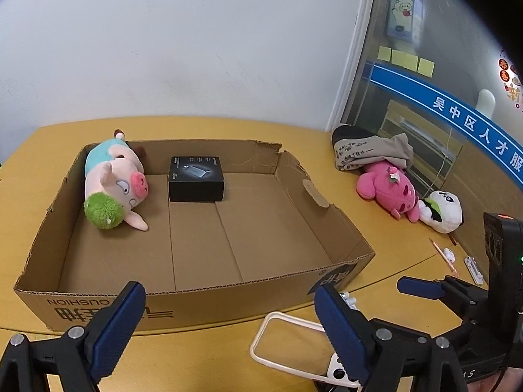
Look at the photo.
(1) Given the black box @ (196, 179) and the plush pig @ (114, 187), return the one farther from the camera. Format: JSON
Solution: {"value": "black box"}
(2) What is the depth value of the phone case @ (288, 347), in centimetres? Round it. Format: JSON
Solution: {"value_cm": 26}
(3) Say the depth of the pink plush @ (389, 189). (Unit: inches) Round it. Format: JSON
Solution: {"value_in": 21}
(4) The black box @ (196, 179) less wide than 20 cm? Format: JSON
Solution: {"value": true}
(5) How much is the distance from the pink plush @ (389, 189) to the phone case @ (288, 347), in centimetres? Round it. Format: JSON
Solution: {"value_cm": 51}
